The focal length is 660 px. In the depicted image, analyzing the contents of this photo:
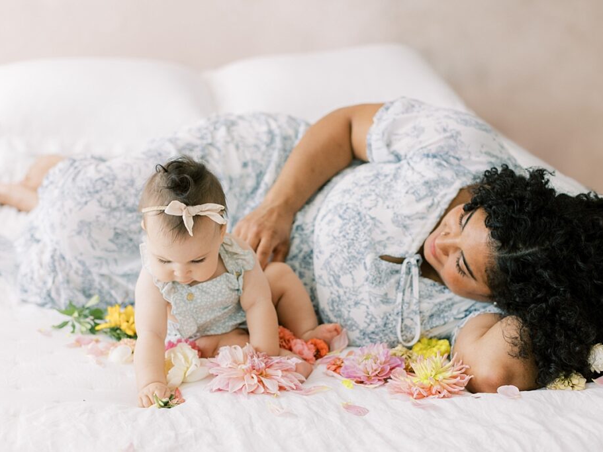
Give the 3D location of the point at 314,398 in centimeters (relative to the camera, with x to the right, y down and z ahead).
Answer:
(2, 28, 108)

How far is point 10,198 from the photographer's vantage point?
1813 millimetres

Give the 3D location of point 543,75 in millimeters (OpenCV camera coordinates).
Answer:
(933, -579, 2545)

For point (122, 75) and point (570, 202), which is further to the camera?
point (122, 75)

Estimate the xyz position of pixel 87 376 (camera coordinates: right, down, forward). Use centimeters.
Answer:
(-38, 27, 117)

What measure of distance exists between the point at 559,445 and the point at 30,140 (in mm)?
1651

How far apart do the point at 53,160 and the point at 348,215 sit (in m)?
0.92

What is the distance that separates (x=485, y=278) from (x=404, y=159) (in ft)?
1.26

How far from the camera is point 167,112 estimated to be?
203 cm

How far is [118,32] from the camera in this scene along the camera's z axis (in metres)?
2.41

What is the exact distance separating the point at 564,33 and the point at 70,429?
7.50 feet

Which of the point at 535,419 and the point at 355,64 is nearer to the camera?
the point at 535,419

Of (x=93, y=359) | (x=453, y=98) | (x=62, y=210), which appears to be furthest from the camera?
(x=453, y=98)

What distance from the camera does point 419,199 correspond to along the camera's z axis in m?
1.37

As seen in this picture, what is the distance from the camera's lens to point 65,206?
4.87 ft

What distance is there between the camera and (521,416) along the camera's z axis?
1.02 m

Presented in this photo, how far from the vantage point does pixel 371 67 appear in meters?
2.18

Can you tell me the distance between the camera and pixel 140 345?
115 centimetres

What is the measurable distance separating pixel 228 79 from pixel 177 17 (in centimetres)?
38

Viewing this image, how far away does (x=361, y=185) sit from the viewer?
4.75 ft

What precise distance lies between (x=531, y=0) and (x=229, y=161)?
150 cm

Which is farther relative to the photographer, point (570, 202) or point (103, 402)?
point (570, 202)

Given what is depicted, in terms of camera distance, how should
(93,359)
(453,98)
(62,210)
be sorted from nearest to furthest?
1. (93,359)
2. (62,210)
3. (453,98)
